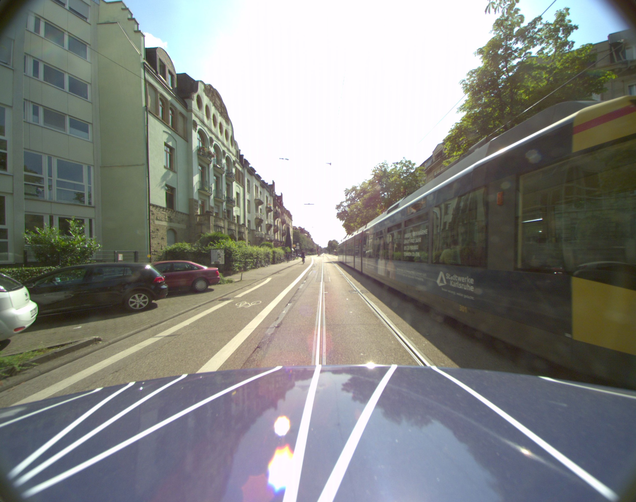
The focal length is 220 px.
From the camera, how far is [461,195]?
3.84 metres

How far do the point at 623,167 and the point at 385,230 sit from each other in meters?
5.74

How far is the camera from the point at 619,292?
2054 millimetres

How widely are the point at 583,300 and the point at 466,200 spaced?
6.78 ft

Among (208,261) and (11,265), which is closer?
(11,265)

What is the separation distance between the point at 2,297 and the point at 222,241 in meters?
13.9

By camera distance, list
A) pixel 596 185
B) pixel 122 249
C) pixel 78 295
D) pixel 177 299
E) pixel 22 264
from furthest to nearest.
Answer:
pixel 122 249 → pixel 22 264 → pixel 177 299 → pixel 78 295 → pixel 596 185

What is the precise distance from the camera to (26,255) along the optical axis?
31.6 ft

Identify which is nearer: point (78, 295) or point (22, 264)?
point (78, 295)

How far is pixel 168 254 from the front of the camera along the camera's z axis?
53.1 ft

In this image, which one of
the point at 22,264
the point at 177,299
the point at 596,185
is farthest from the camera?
the point at 22,264

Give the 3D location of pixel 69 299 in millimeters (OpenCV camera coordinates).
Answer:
(-6231, 1145, 5575)

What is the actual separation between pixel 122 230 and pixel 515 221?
831 inches

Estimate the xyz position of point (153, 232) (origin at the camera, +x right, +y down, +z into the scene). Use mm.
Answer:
(-12404, -1555, 16764)

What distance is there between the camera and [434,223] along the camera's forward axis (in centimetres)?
523

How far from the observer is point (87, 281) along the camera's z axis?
590cm

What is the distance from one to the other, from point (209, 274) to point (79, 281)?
13.9 feet

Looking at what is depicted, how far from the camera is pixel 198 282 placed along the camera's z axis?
33.0ft

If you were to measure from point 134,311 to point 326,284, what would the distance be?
7.78 meters

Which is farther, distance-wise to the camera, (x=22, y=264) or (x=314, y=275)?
(x=314, y=275)

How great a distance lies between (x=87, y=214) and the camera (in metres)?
15.4

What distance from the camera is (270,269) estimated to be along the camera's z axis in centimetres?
2180

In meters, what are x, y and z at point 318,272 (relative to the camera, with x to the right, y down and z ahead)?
(-0.07, 1.58, 18.38)
